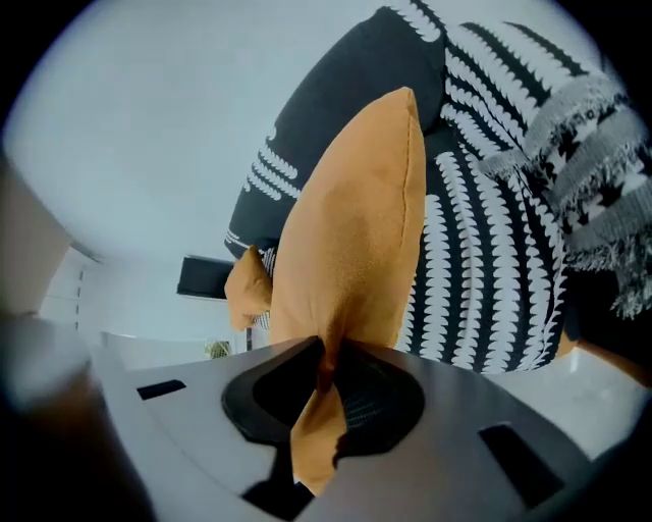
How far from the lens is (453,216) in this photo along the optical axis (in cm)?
21.9

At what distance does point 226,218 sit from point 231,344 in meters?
2.185

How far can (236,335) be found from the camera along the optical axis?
2158mm

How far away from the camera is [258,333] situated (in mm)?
2092

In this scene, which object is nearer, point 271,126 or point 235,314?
point 271,126

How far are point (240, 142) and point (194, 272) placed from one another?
1479mm

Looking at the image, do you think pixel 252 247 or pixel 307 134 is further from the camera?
pixel 252 247

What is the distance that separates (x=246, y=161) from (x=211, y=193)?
0.295 meters

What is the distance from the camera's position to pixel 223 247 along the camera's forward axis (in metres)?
1.207

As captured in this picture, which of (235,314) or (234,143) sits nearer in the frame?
(234,143)

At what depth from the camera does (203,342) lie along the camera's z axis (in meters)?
1.859

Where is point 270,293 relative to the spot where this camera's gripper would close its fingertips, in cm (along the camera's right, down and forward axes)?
(-28.8, 10.1, 65.7)

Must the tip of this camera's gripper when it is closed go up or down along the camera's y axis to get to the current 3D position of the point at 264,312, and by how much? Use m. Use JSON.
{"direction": "down", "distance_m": 0.214}

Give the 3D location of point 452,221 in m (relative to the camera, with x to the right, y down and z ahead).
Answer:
(0.220, -0.073, 0.220)

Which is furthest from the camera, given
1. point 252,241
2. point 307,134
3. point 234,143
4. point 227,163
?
point 252,241

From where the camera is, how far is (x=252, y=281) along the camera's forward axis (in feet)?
2.454

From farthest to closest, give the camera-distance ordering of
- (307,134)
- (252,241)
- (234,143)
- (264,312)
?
(252,241)
(264,312)
(234,143)
(307,134)

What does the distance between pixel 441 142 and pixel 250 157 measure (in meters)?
0.602

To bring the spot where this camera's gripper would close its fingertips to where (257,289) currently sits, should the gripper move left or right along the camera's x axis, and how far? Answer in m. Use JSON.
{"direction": "left", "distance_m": 0.352}

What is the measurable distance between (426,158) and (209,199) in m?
0.927

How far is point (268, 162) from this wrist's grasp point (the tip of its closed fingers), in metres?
0.546

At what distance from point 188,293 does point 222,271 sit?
16.53 inches

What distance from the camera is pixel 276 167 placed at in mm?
452

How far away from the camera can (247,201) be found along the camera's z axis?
0.624 meters

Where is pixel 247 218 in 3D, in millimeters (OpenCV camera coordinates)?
(-421, -236, 737)

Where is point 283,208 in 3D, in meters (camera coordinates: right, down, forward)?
(-0.189, -0.239, 0.633)

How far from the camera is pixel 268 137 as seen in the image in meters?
0.379
